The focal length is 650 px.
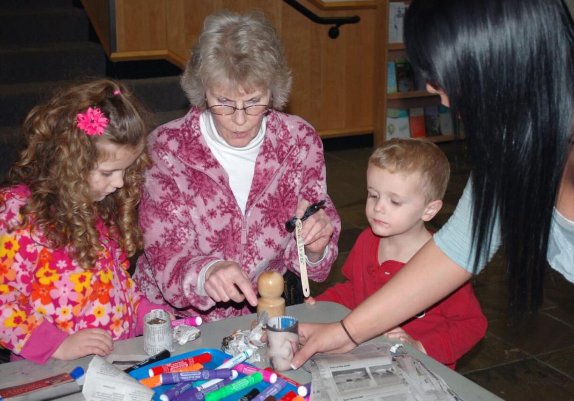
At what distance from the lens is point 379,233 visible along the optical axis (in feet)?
6.23

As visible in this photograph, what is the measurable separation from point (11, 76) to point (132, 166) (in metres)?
2.94

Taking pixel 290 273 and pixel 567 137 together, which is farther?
pixel 290 273

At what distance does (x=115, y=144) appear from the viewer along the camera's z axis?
172 centimetres

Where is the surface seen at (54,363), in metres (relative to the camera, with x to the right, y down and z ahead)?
(-0.54, 0.38, 1.49)

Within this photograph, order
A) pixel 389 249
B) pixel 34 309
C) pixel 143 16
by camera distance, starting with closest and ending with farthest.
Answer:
1. pixel 34 309
2. pixel 389 249
3. pixel 143 16

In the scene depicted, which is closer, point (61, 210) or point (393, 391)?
point (393, 391)

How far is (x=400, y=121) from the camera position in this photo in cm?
640

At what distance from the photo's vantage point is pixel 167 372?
1.40 meters

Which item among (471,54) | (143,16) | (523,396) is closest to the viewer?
(471,54)

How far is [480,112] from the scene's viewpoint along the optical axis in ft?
3.92

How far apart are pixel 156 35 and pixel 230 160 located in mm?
3369

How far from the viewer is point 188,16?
5.21m

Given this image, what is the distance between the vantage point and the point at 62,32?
191 inches

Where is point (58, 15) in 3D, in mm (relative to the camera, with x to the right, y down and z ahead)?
(-1683, -1367, 4789)

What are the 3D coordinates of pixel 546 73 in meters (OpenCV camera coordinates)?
(0.46, -0.23, 1.16)

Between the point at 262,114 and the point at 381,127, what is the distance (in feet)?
14.8

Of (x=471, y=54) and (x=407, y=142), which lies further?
(x=407, y=142)

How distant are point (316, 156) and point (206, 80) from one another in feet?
1.47

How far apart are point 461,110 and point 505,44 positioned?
0.14m

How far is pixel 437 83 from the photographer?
4.12 feet

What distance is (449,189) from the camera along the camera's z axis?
5.30 metres

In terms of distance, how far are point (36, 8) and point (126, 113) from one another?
364 cm
